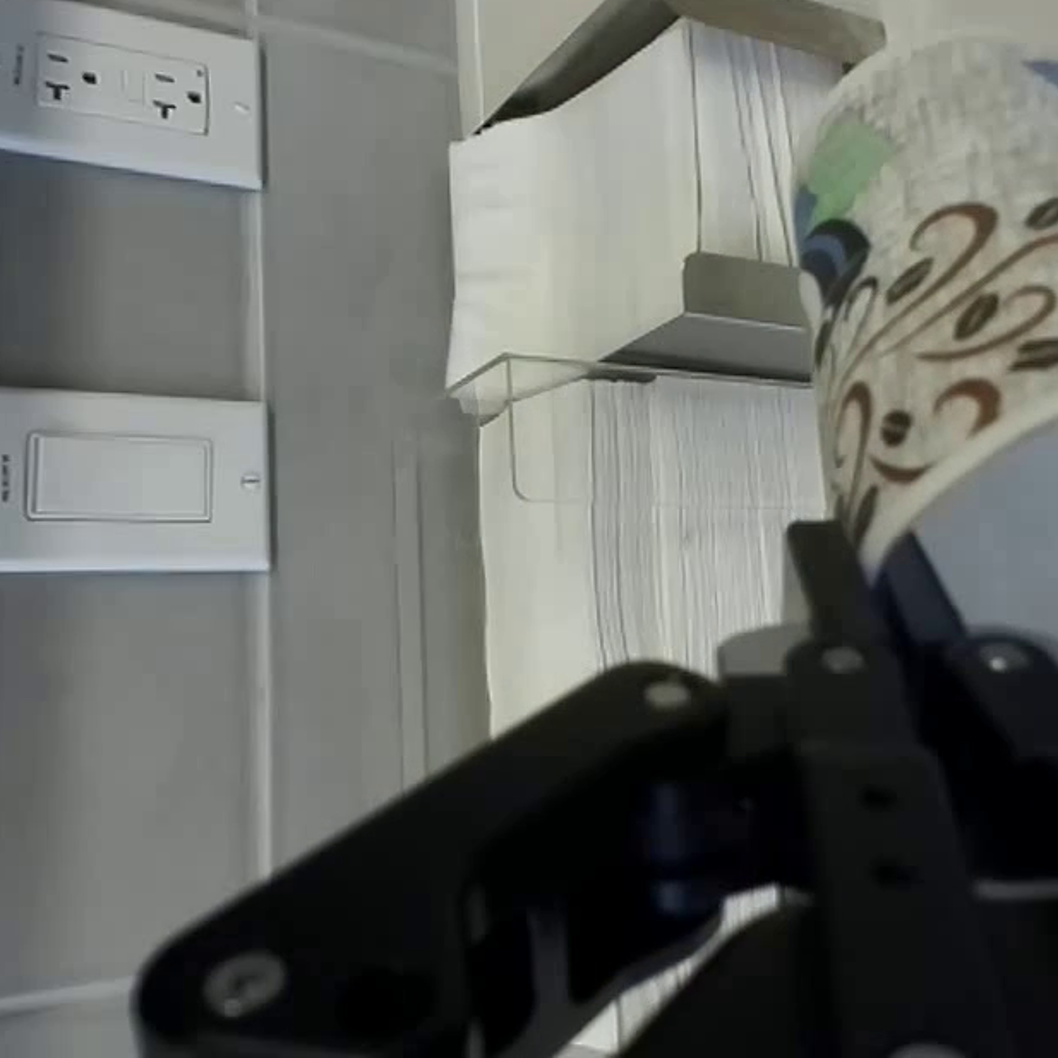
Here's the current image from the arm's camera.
Query: To tow the light switch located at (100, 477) toward the nearer side edge of the picture, do you pull it right? Format: JSON
Result: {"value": "no"}
Query: Would rotating the camera to the right push the light switch further from the centre of view? Format: JSON
Result: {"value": "yes"}
